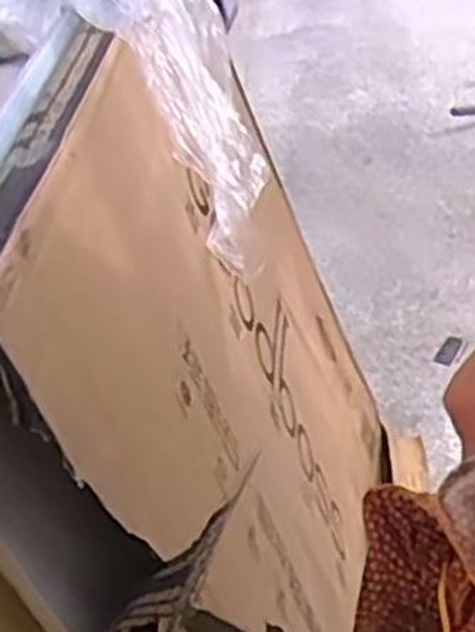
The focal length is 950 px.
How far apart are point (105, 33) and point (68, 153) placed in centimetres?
21.1

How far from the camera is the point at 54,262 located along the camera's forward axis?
18.75 inches

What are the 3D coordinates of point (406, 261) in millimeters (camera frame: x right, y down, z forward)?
(353, -114, 1967)

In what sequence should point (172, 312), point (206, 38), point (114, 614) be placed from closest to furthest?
point (114, 614) < point (172, 312) < point (206, 38)

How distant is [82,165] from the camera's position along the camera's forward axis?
21.73 inches

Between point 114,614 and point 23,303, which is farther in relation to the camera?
point 114,614

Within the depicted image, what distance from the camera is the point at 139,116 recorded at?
712 millimetres

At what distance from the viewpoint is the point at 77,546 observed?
1.567 ft

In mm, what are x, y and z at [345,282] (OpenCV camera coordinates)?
(218, -67, 1905)

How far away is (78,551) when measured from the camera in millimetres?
479

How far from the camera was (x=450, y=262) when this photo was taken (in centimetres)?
195.8

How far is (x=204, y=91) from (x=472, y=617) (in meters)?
0.553

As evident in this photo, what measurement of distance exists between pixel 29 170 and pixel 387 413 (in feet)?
3.798

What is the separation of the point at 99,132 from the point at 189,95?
0.209 metres

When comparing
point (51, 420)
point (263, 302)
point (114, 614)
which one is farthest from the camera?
point (263, 302)

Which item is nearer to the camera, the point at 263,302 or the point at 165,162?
the point at 165,162

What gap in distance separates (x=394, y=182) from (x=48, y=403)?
6.692ft

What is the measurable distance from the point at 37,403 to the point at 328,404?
818mm

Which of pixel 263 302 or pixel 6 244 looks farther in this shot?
pixel 263 302

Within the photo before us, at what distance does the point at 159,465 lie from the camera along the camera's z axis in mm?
530

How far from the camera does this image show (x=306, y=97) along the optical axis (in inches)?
114.68

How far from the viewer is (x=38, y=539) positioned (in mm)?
461

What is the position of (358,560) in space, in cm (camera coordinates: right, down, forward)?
(14.1, 28.5, 109.9)
